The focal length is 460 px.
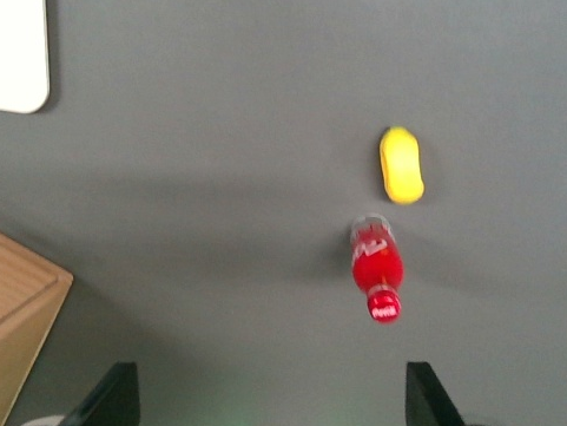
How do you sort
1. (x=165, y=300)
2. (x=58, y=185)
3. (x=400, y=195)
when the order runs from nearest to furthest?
(x=400, y=195), (x=58, y=185), (x=165, y=300)

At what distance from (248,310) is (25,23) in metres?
0.435

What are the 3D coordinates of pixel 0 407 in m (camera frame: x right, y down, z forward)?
(-0.399, 0.275, 0.644)

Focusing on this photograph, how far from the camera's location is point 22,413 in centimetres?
70.9

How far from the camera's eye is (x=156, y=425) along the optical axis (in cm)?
69.2

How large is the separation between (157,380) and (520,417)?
0.524 metres

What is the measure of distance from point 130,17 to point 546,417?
0.753 metres

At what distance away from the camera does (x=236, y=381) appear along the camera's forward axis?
2.144ft

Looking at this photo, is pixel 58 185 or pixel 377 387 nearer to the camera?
pixel 58 185

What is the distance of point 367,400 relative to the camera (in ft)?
2.110

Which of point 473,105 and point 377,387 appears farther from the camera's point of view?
point 377,387

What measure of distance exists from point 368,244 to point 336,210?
97 millimetres

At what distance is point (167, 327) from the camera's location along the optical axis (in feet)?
2.081

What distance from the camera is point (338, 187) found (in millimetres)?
549

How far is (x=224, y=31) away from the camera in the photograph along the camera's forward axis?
19.86 inches

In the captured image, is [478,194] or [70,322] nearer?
[478,194]

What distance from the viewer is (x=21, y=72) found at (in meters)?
0.536

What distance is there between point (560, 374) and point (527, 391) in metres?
0.049

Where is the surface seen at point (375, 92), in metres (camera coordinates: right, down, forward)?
(0.104, -0.136, 0.510)

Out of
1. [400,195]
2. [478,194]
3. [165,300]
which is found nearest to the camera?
[400,195]

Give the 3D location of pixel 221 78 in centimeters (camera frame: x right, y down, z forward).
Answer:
(-7.1, -15.4, 52.1)

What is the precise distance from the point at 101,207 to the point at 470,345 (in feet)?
1.701

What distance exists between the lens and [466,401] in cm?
63.0
